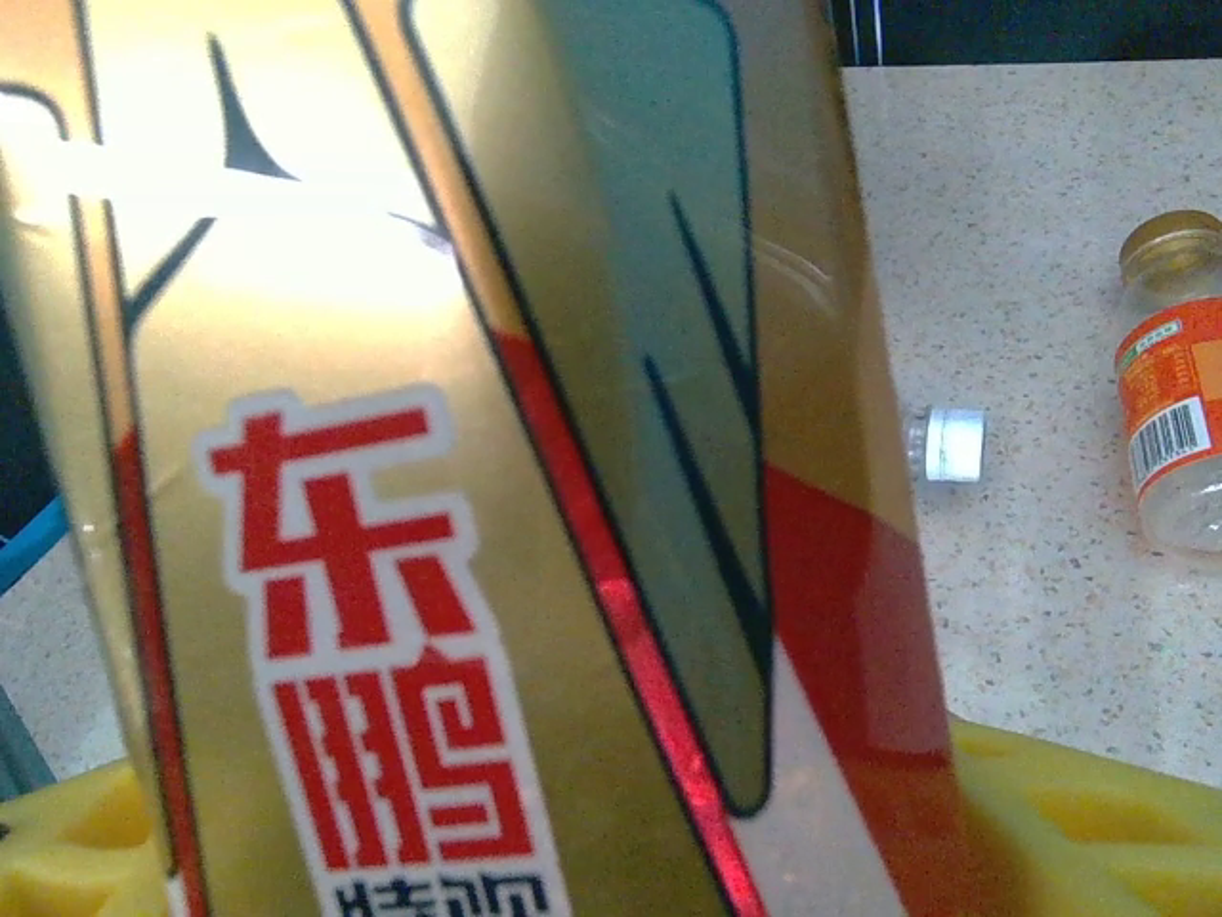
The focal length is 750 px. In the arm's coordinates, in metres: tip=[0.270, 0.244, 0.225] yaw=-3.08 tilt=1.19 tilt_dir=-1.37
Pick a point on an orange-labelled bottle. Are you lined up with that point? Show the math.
Orange-labelled bottle: pixel (1175, 409)
Spot straight below the gripper: (624, 744)
Gap right in the picture ~ 0.155 m
Gap up in the picture ~ 0.153 m
Picture right, in the arm's axes = (cos(yaw), sin(yaw)) = (cos(-3.08), sin(-3.08)) = (-0.998, -0.062)
Picture up, in the arm's axes = (-sin(yaw), cos(yaw)) = (0.062, -0.998)
Move = gap right * picture right + gap up * picture up = 0.155 * (-0.998, -0.062) + 0.153 * (0.062, -0.998) = (-0.145, -0.162) m
Target = tip + move = (0.270, 0.244) + (-0.145, -0.162) = (0.125, 0.082) m
Length of the move = sqrt((-0.145)**2 + (-0.162)**2) = 0.217 m
Lined up (within 0.02 m)? 0.217 >= 0.02, so no
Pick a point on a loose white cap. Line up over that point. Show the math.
Loose white cap: pixel (948, 442)
Spot straight below the gripper: (624, 744)
Gap right in the picture ~ 0.082 m
Gap up in the picture ~ 0.168 m
Picture right, in the arm's axes = (cos(yaw), sin(yaw)) = (cos(-3.08), sin(-3.08)) = (-0.998, -0.062)
Picture up, in the arm's axes = (-sin(yaw), cos(yaw)) = (0.062, -0.998)
Move = gap right * picture right + gap up * picture up = 0.082 * (-0.998, -0.062) + 0.168 * (0.062, -0.998) = (-0.071, -0.173) m
Target = tip + move = (0.270, 0.244) + (-0.071, -0.173) = (0.199, 0.071) m
Length of the move = sqrt((-0.071)**2 + (-0.173)**2) = 0.187 m
Lined up to begin with (within 0.02 m)? 0.187 >= 0.02, so no
